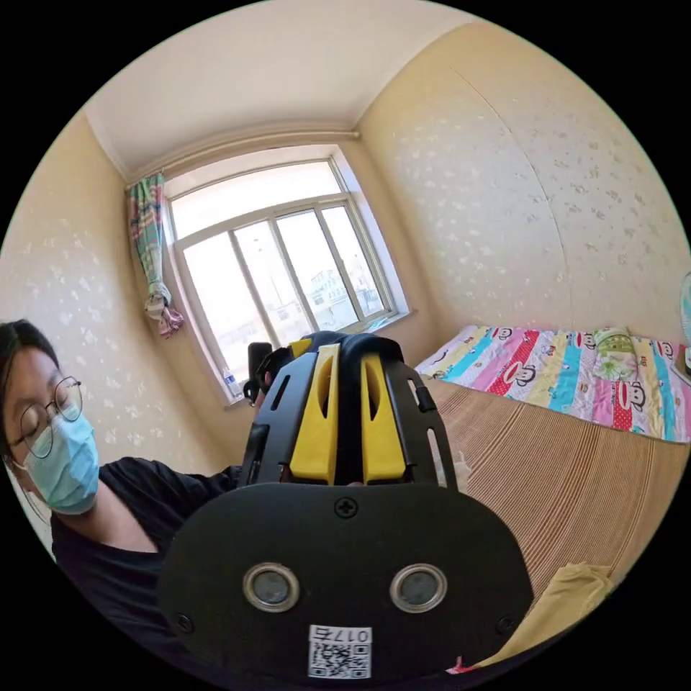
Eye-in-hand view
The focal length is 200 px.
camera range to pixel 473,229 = 1.25 m
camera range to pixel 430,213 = 1.51 m
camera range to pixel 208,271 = 1.44 m
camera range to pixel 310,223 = 1.78 m
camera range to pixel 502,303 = 1.34 m
